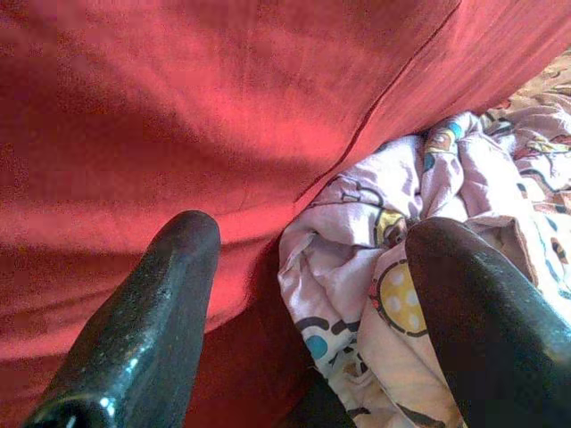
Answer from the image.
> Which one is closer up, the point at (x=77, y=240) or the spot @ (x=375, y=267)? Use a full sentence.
Of the point at (x=77, y=240) and the spot @ (x=375, y=267), the shallower in depth is the point at (x=77, y=240).
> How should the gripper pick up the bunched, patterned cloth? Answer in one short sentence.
Pinch a raised fold gently between the fingers and lift slowly so the cloth doesn't snag.
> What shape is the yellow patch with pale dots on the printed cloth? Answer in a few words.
Round, like a circle
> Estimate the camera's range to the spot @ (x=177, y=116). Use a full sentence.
The spot @ (x=177, y=116) sits 113 millimeters from the camera.
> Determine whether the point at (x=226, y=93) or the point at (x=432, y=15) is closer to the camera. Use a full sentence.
For the point at (x=226, y=93) versus the point at (x=432, y=15), closer to the camera is the point at (x=226, y=93).
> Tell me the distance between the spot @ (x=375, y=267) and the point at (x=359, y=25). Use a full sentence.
Measured in 3D, the distance from the spot @ (x=375, y=267) to the point at (x=359, y=25) is 281 millimeters.
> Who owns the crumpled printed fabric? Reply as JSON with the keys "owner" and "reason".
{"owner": null, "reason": "The photo doesn't show who the fabric belongs to."}
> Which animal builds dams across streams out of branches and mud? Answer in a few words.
The beaver
